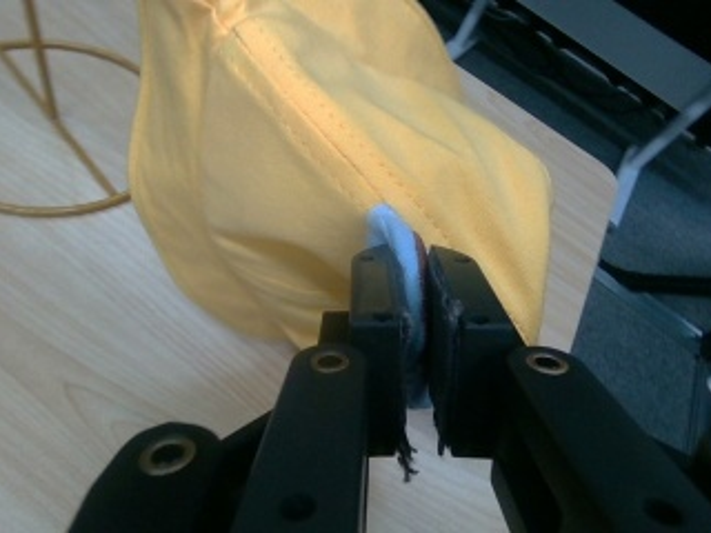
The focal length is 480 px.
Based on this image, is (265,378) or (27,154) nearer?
(265,378)

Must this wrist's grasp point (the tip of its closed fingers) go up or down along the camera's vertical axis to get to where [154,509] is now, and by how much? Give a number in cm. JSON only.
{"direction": "down", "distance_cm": 1.8}

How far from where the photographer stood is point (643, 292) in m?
1.317

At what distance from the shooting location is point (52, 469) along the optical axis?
22.5cm

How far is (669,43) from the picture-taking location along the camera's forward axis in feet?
4.666

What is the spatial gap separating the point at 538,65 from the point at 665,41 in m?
0.495

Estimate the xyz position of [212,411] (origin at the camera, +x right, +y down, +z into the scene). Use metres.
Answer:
(-0.077, 0.078, 0.260)

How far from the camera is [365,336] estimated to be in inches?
2.98

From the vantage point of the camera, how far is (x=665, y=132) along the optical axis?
152.7cm

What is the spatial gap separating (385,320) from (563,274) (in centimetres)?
36.6

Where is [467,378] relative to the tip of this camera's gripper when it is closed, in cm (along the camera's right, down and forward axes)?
(0.8, 1.1, -3.6)

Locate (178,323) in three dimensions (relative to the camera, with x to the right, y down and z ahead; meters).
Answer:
(-0.102, 0.033, 0.279)

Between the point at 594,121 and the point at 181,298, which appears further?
the point at 594,121

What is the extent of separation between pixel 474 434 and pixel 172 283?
24.8 cm

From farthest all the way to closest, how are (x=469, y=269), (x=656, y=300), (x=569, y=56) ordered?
(x=569, y=56) > (x=656, y=300) > (x=469, y=269)

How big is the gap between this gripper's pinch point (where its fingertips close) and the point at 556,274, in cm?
32.8

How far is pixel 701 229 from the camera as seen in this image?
5.351ft

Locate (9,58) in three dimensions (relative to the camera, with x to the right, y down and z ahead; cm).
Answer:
(-24.2, -14.5, 33.8)

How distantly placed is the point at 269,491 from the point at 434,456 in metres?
0.260

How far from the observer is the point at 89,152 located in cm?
31.9

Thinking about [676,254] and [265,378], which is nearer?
[265,378]

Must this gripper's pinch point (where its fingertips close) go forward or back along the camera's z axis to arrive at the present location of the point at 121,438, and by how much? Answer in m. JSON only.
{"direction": "forward", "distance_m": 0.128}

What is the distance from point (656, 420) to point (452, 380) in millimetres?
1332

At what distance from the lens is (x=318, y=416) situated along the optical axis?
2.36 inches

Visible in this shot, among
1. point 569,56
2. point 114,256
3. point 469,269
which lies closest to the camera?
point 469,269

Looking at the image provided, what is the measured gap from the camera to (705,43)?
1.379 meters

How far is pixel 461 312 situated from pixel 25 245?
0.283 meters
